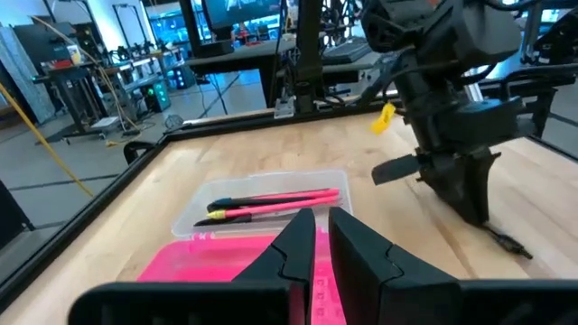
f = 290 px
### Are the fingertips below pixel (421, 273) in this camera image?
No

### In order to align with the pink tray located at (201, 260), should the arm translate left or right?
Left

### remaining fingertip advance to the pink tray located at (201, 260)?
About 171 millimetres

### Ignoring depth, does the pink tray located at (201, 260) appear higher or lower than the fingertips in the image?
Lower

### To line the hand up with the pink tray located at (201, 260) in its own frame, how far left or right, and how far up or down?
110 millimetres to the left and 154 millimetres down

